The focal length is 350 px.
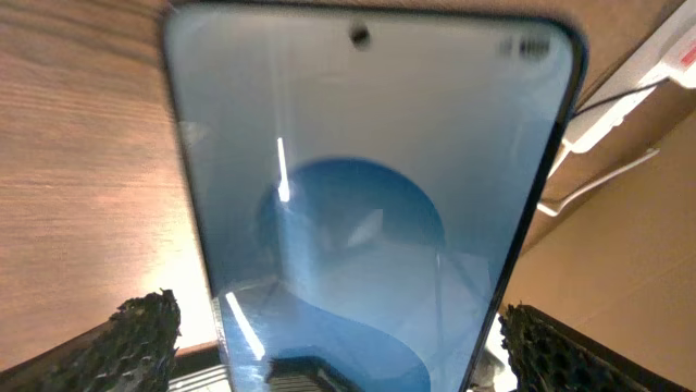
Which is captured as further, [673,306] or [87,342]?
[673,306]

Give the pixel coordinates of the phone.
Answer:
[359, 196]

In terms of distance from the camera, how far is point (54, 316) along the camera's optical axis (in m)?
0.237

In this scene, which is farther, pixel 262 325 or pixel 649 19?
pixel 649 19

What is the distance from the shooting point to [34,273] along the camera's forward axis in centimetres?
20.3

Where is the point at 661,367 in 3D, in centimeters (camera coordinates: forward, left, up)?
(62.0, -55.5, -30.2)

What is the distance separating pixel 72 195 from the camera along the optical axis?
0.584 feet

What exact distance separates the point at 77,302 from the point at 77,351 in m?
0.224

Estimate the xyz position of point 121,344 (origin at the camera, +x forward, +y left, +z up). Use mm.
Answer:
(71, 46, -30)

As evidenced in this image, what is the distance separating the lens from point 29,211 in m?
0.174

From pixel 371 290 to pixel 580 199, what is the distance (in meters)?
0.740

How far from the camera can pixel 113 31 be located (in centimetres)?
13.6

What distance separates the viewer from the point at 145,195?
0.199 metres

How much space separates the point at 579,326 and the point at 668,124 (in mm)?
417

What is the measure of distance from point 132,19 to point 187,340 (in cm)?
31.2

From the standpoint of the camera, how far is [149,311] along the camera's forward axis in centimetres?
8.1

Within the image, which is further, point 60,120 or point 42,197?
point 42,197

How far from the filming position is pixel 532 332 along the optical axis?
87 mm
